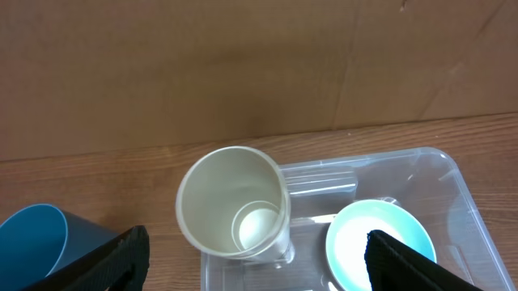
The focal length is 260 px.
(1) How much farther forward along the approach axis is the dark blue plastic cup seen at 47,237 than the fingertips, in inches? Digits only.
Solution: 6.6
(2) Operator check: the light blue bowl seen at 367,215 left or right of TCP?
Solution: right
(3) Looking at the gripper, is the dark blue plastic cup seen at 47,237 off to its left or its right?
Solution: left
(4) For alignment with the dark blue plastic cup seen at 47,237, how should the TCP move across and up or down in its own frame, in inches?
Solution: 10.4 to the left / 6.7 down
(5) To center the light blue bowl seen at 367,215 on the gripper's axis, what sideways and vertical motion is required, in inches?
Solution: 5.6 to the right / 6.3 down
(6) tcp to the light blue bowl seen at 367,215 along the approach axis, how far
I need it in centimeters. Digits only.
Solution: 19.9
